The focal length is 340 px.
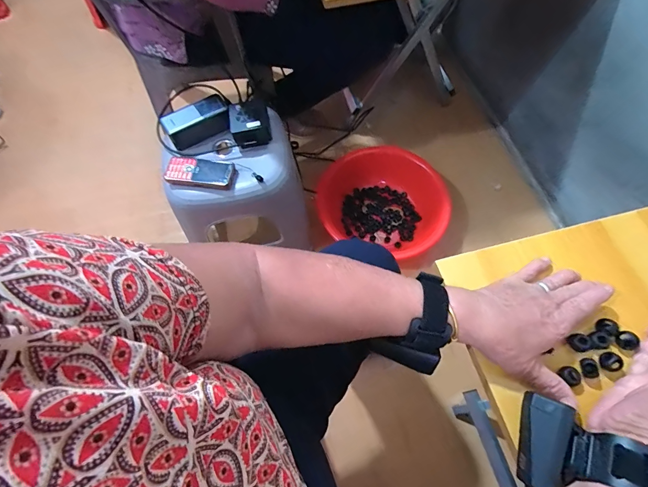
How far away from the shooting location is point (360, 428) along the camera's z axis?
705 millimetres

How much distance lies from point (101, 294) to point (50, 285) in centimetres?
2.0

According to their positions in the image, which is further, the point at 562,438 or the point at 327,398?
the point at 327,398

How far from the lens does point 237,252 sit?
0.848 ft

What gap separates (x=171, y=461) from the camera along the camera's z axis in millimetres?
142

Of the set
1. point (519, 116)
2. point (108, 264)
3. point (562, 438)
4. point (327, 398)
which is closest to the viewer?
point (108, 264)

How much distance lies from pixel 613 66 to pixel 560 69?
13.2 cm

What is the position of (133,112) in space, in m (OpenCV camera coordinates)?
(-0.611, -0.419, 1.077)

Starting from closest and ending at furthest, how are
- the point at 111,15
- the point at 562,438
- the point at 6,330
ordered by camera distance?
the point at 6,330
the point at 562,438
the point at 111,15

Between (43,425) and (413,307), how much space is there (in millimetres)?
237

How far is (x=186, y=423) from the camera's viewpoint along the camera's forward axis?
0.146m

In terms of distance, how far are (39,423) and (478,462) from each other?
761mm

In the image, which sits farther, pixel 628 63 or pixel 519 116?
pixel 519 116

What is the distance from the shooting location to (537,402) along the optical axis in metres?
0.272

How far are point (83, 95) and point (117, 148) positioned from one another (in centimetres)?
16.4

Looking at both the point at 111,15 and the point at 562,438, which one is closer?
the point at 562,438

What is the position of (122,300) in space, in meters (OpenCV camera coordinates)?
(-0.096, 0.027, 0.159)

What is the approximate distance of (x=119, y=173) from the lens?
1139 mm

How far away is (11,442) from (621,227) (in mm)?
506

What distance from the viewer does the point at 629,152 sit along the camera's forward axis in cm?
72.5

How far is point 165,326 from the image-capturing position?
178 millimetres

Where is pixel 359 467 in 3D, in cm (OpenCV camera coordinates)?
(7.2, 45.9, 68.5)

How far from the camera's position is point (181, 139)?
0.673 meters
